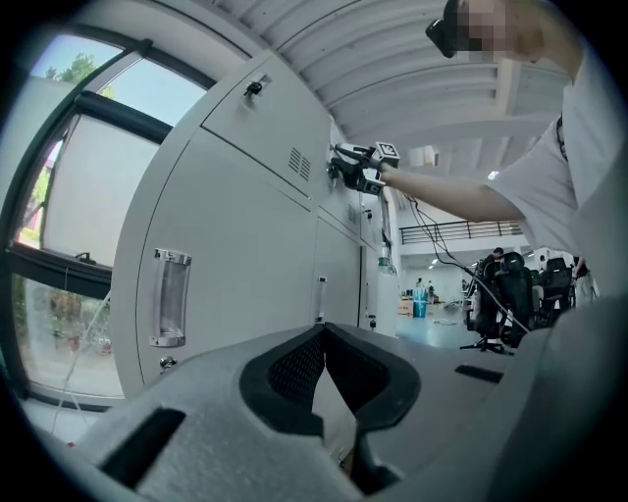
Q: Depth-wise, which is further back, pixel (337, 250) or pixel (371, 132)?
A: pixel (371, 132)
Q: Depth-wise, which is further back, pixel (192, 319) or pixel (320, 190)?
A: pixel (320, 190)
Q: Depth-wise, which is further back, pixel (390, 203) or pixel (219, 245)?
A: pixel (390, 203)
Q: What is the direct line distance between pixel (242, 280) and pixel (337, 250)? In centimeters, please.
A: 29 centimetres
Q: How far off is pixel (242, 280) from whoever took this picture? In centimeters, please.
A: 20 centimetres
